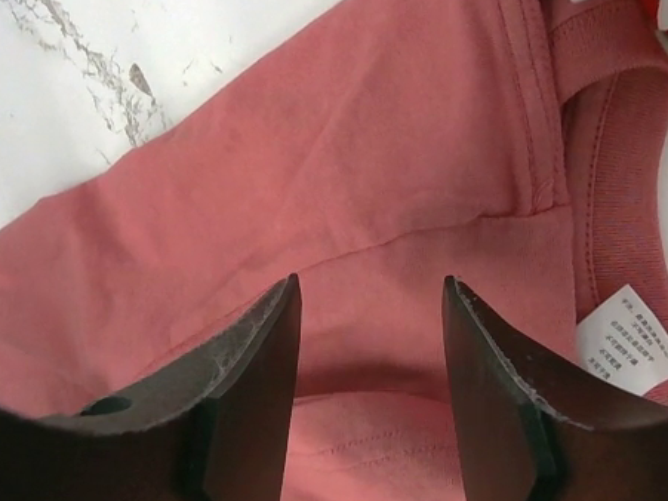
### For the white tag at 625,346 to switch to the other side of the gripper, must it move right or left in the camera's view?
Left

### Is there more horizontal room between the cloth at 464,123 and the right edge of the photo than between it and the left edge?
No

